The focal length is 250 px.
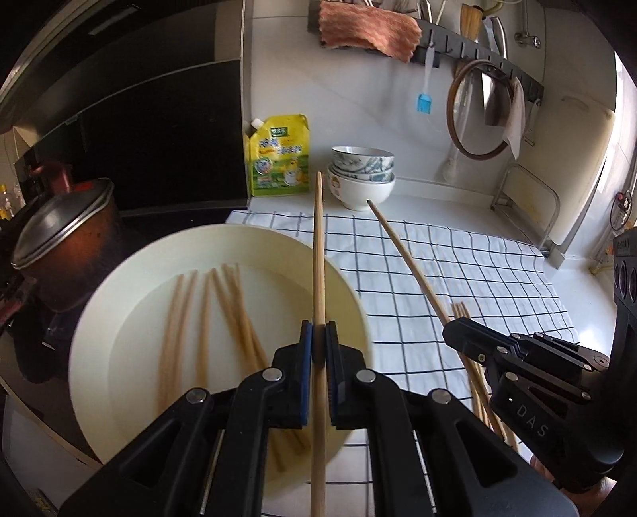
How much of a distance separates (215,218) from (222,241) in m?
0.18

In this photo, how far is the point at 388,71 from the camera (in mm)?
365

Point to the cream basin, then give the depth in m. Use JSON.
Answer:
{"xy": [355, 305], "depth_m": 0.204}

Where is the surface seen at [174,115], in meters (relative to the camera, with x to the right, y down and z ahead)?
(-0.267, -0.281, 0.327)

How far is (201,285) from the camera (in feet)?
0.90

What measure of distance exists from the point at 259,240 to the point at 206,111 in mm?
283

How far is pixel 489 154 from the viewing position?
0.42 m

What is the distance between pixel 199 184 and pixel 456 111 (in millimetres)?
593

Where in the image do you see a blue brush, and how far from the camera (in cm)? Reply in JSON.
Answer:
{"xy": [424, 101], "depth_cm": 35.6}

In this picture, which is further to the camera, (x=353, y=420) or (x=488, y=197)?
(x=488, y=197)

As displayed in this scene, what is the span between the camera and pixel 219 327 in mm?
235

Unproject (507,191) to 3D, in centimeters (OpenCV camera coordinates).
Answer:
(52.8, -21.2, 50.6)

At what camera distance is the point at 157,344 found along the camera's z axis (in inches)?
8.31

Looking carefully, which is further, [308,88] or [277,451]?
[308,88]

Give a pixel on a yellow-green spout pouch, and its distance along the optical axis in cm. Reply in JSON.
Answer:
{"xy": [281, 158], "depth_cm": 47.0}

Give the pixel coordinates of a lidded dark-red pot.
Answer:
[63, 234]

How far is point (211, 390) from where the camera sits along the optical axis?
18.5 centimetres

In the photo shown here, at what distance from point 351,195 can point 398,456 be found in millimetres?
426

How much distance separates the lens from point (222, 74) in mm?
293

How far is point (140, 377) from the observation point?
0.18m

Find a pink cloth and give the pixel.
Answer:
(371,27)

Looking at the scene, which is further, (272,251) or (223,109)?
(223,109)
